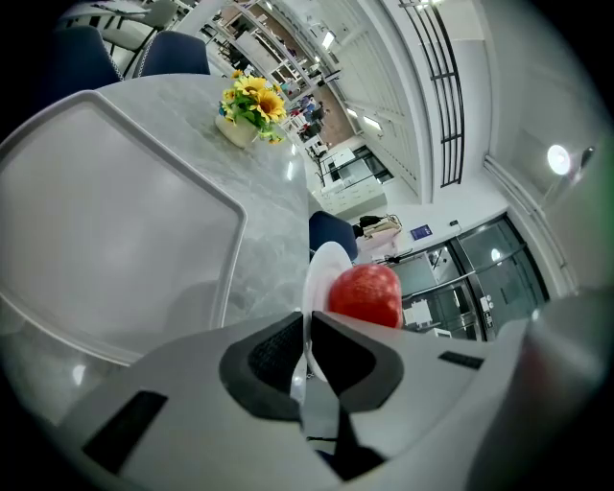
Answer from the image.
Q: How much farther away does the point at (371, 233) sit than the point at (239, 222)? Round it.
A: Along the optical axis, the point at (371, 233) is offset behind the point at (239, 222) by 274 centimetres.
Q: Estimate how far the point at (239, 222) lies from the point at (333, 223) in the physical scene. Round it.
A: The direct distance between the point at (333, 223) and the point at (239, 222) works out to 67 centimetres.
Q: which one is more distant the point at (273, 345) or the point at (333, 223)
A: Between the point at (273, 345) and the point at (333, 223), the one lying at greater depth is the point at (333, 223).
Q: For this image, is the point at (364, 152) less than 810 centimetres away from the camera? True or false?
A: true
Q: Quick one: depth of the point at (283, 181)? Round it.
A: The photo places the point at (283, 181) at a depth of 50 centimetres.
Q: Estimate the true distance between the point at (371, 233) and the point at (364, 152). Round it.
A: The actual distance between the point at (371, 233) and the point at (364, 152) is close to 400 centimetres.
